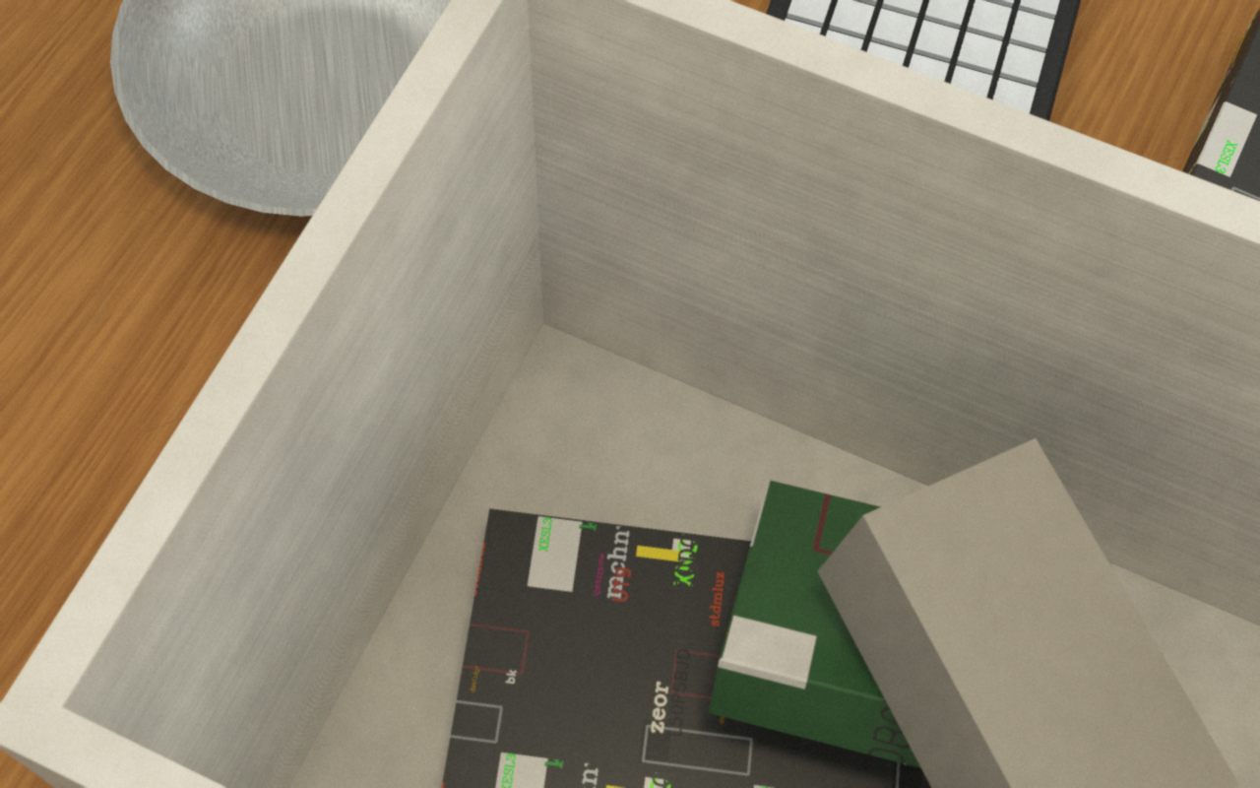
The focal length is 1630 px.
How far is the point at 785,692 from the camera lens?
0.511 m

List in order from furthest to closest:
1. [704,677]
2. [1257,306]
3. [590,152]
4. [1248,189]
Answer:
[1248,189] > [704,677] > [590,152] > [1257,306]

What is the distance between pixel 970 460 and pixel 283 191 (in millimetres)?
296

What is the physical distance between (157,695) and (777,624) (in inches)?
7.81

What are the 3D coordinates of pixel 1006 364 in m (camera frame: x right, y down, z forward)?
(0.122, -0.009, 0.528)

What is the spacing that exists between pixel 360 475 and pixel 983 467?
18.9cm

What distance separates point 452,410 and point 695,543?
99 millimetres

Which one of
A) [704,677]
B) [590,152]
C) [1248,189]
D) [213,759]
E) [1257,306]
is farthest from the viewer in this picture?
[1248,189]

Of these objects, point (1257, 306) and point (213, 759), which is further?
point (213, 759)

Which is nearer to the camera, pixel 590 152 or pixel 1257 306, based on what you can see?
pixel 1257 306

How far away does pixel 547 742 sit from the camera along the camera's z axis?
55.3 cm

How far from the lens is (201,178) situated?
651 millimetres

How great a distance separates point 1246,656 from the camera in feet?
1.972

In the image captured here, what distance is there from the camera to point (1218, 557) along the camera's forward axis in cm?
57.5

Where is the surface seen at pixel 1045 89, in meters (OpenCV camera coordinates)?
(0.178, -0.130, 0.696)

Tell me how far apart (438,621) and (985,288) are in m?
0.237

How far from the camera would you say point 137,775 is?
0.358 metres

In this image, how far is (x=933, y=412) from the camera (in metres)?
0.576

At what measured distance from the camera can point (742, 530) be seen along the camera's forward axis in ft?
2.026

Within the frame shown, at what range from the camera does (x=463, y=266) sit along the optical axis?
518 mm

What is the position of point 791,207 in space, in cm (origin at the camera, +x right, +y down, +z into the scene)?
(5.0, -5.8, 50.4)

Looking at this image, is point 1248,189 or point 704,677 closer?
point 704,677

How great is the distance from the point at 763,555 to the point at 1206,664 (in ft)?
0.599
